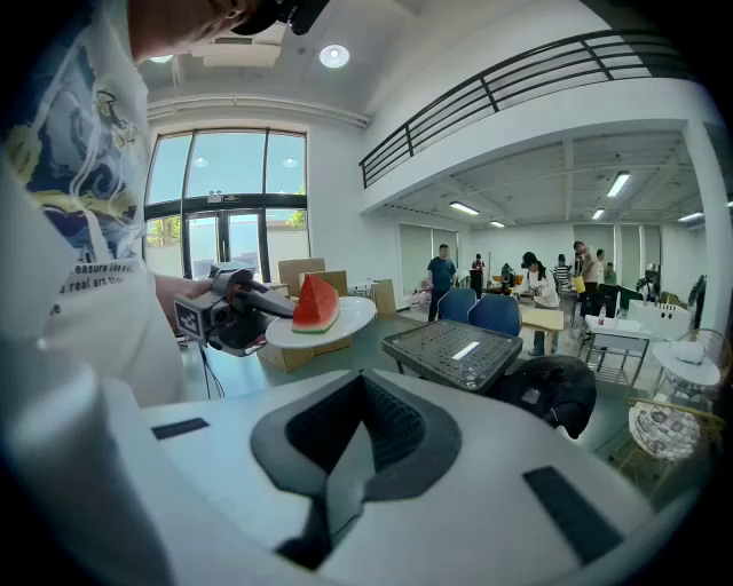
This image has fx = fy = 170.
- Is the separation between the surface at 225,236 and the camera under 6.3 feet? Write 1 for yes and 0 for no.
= 0
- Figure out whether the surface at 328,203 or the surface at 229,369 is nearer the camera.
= surface at 229,369
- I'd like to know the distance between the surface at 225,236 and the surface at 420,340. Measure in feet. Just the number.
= 11.9
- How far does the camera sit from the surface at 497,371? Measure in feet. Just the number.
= 1.9
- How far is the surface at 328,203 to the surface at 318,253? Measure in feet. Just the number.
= 3.6
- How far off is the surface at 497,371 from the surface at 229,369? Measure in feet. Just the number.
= 8.2
